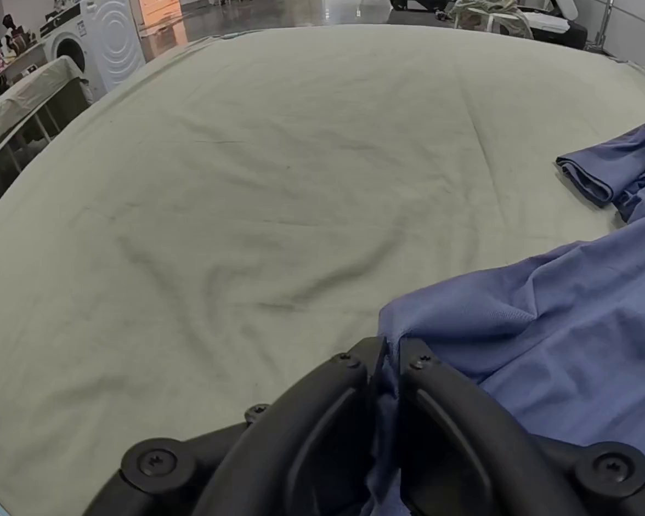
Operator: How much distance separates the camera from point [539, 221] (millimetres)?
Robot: Around 231 millimetres.
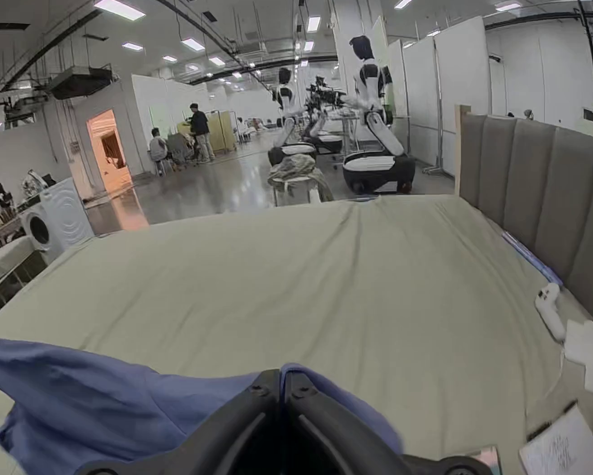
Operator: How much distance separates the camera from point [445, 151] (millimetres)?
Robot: Around 2808 millimetres.
